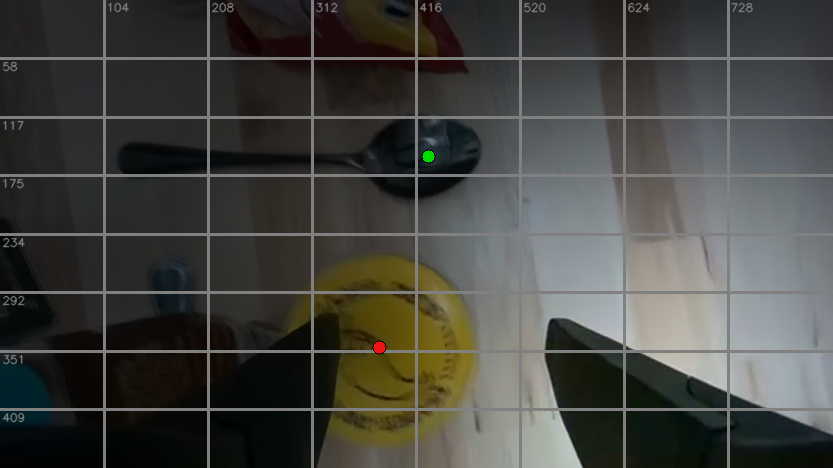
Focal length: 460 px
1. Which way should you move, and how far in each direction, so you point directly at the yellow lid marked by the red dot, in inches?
0.6 inches to the left; 0.2 inches down.
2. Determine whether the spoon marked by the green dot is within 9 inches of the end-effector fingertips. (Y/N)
Y.
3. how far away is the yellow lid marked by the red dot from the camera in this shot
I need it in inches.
About 4.5 inches.
